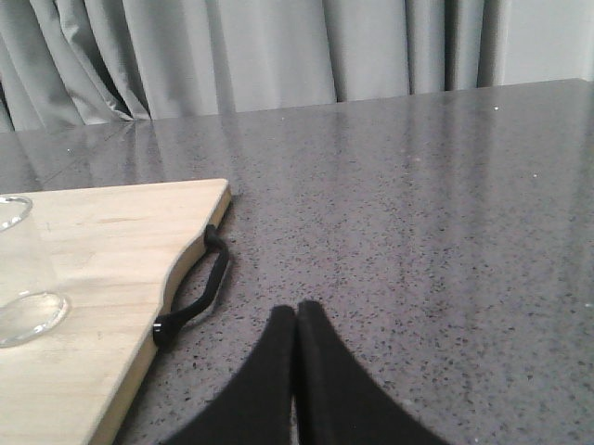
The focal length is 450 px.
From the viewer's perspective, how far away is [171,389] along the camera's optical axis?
21.2 cm

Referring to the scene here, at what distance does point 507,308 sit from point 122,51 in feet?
2.088

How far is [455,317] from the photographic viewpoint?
23.6 cm

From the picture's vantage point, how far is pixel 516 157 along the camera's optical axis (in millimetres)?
421

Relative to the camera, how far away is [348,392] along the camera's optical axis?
0.076 meters

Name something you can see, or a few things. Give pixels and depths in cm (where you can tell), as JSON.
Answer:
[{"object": "beaker", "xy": [23, 279]}, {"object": "black strap handle", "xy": [196, 297], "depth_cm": 27.6}]

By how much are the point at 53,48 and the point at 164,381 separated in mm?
627

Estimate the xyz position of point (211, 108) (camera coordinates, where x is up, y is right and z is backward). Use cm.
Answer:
(16.7, -14.2, -72.7)

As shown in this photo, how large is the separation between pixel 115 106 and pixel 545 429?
0.699 m

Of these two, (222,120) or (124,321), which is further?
(222,120)

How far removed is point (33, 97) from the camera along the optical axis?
0.704 meters

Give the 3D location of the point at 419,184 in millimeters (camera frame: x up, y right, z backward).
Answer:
(24, 102, -390)

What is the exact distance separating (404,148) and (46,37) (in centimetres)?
54.2

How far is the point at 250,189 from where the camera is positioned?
42.0 cm

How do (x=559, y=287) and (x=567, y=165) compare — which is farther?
(x=567, y=165)

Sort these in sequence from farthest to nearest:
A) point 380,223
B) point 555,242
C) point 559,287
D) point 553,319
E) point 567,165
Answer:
point 567,165
point 380,223
point 555,242
point 559,287
point 553,319

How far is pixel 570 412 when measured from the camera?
0.592 ft

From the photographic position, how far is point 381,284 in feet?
0.879
